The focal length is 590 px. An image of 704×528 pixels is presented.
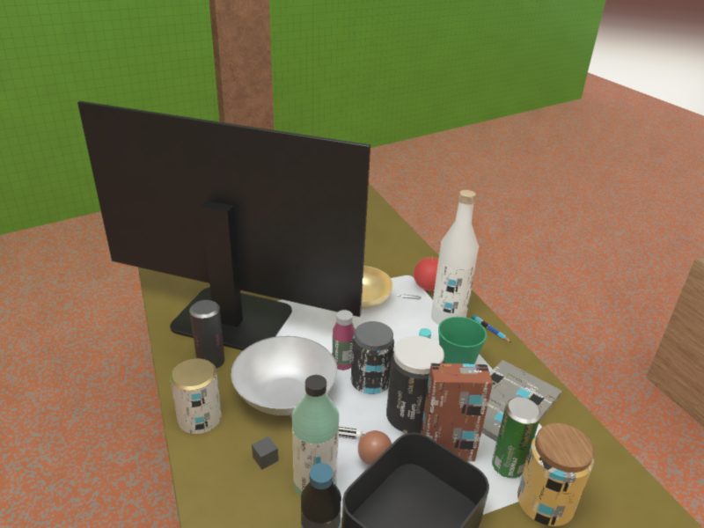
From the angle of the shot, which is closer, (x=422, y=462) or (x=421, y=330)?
(x=422, y=462)

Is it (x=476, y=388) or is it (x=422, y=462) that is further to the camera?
(x=422, y=462)

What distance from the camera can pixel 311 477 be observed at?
2.401 feet

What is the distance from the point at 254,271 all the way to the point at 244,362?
18.6 centimetres

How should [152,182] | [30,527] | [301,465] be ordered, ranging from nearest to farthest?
1. [301,465]
2. [152,182]
3. [30,527]

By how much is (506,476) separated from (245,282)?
23.81 inches

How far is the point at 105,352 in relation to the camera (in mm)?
2326

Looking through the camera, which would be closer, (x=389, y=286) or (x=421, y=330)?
(x=421, y=330)

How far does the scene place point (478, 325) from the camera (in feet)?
3.732

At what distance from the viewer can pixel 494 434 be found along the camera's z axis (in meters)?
0.996

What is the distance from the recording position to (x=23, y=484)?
1806mm

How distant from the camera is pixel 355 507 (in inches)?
34.12

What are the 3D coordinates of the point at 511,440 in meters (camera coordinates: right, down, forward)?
(0.243, 0.268, 0.890)

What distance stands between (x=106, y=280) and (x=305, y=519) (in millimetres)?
2283

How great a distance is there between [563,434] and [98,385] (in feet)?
6.013

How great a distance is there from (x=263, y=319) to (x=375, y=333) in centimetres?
30.4

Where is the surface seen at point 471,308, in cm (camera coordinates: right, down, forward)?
(26.9, 10.0, 132.1)

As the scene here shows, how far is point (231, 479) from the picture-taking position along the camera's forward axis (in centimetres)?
91.7

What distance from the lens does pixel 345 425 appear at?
101.7cm

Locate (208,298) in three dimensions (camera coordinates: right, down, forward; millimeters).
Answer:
(-319, 77, 1298)

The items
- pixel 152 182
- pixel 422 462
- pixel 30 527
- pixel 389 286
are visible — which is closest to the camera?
pixel 422 462

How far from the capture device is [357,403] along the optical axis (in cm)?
106.2

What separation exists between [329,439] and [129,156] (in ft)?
2.172
